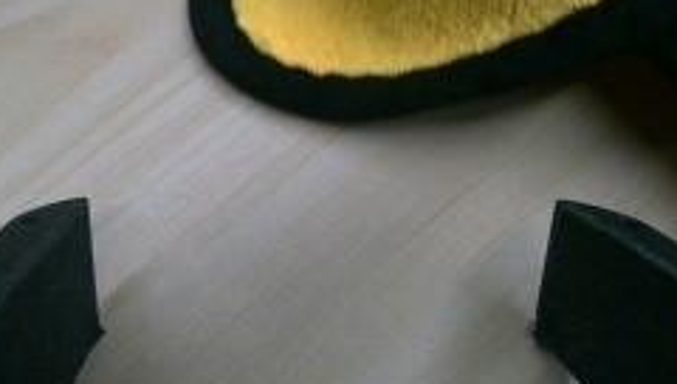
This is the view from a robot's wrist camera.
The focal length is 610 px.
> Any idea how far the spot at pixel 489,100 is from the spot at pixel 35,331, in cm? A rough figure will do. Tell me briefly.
10 cm or so.
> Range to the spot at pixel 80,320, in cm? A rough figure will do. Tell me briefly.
Looks like 8 cm.
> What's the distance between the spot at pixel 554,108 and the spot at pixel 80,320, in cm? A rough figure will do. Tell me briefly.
Just about 10 cm.
